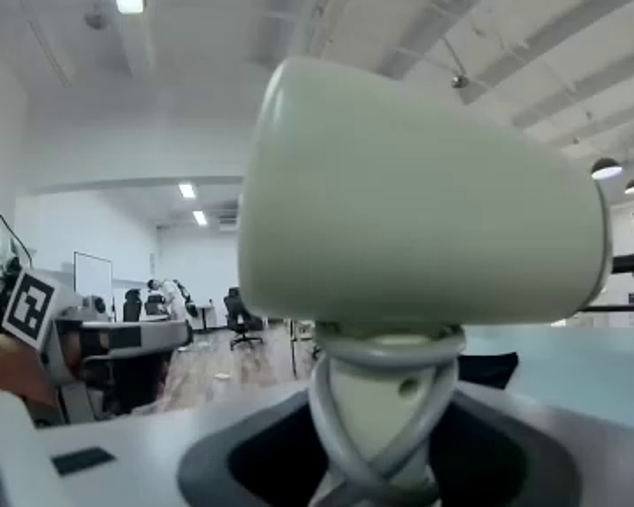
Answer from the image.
Comparing how far point x=439, y=27 and point x=566, y=377 are from the camera, the nearer is point x=566, y=377.
Comparing how far point x=377, y=62 and point x=266, y=349 are from the camera, the nearer is point x=377, y=62.
Comparing how far point x=242, y=365 and point x=353, y=41 are from the camera, the nearer is point x=353, y=41.
